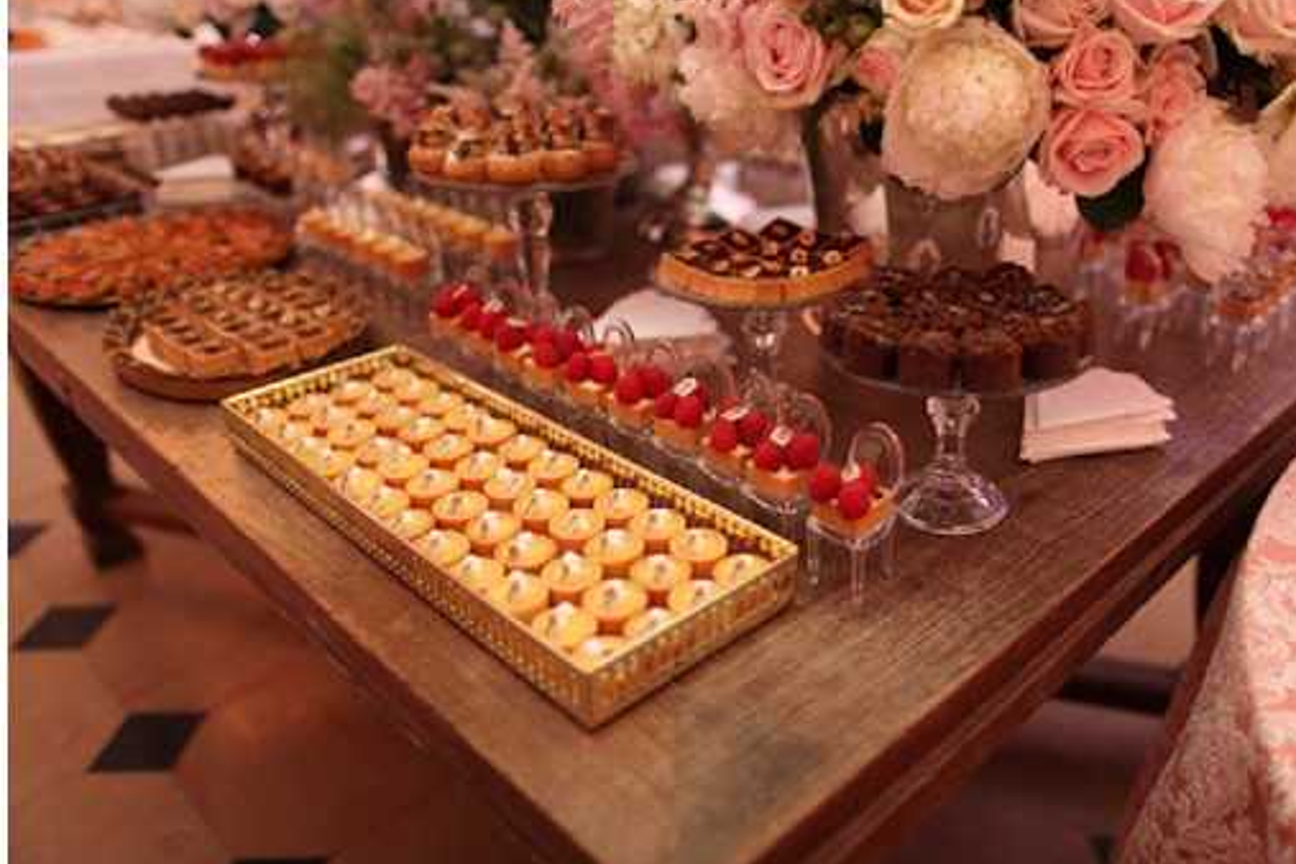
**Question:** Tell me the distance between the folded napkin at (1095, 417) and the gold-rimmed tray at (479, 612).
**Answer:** 55 cm.

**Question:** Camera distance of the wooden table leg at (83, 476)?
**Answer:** 243 cm.

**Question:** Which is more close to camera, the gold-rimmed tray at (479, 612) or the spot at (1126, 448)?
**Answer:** The gold-rimmed tray at (479, 612).

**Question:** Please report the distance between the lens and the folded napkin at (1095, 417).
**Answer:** 144 cm.

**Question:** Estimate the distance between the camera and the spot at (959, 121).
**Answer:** 127 cm.

